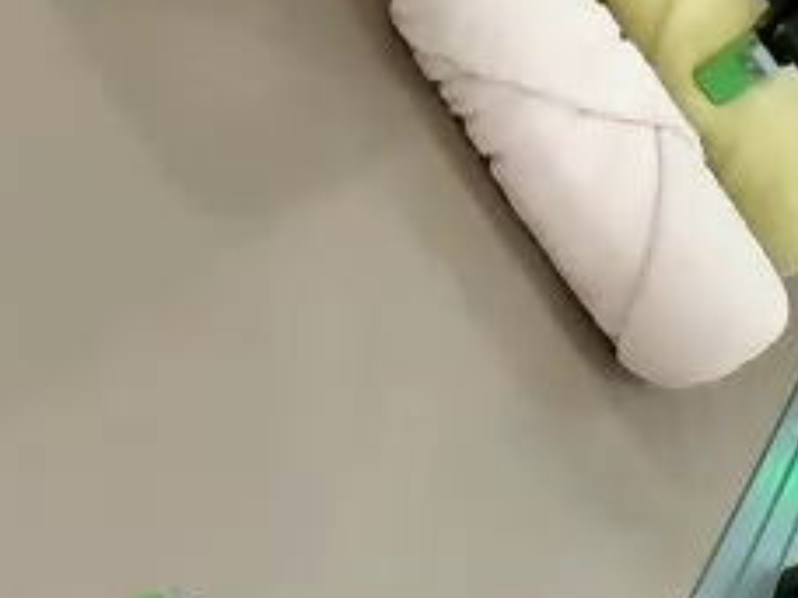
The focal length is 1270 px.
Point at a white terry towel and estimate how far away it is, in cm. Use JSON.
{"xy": [593, 152], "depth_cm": 48.8}
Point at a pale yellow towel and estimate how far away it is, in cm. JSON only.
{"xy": [785, 159], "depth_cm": 65.6}
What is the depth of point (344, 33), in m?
0.478
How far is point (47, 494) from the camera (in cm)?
30.8
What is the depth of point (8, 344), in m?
0.315
